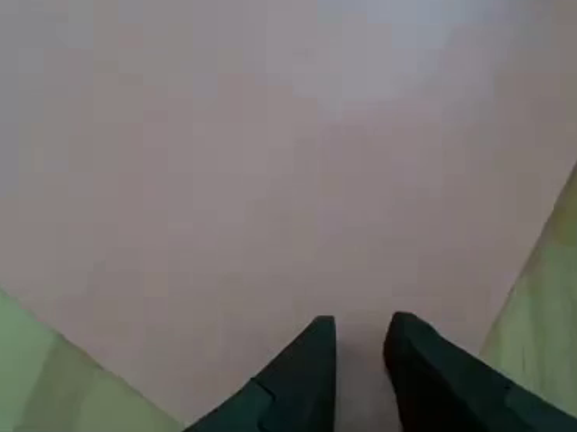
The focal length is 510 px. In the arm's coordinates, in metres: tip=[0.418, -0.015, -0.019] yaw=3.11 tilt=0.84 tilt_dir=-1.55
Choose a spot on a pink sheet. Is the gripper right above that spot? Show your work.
Pink sheet: pixel (221, 154)
Where the gripper would land: (368, 345)
Gap right in the image: about -0.032 m
Gap up in the image: about 0.043 m
Image right, in the arm's axes = (cos(yaw), sin(yaw)) = (cos(3.11), sin(3.11)) = (-1.000, 0.032)
Image up, in the arm's axes = (-sin(yaw), cos(yaw)) = (-0.032, -1.000)
Move = gap right * image right + gap up * image up = -0.032 * (-1.000, 0.032) + 0.043 * (-0.032, -1.000) = (0.031, -0.044) m
New position = tip + move = (0.418, -0.015) + (0.031, -0.044) = (0.449, -0.059) m
Distance to move = sqrt(0.031^2 + (-0.044)^2) = 0.054 m
Lined up (within 0.02 m)? 0.054 >= 0.02, so no
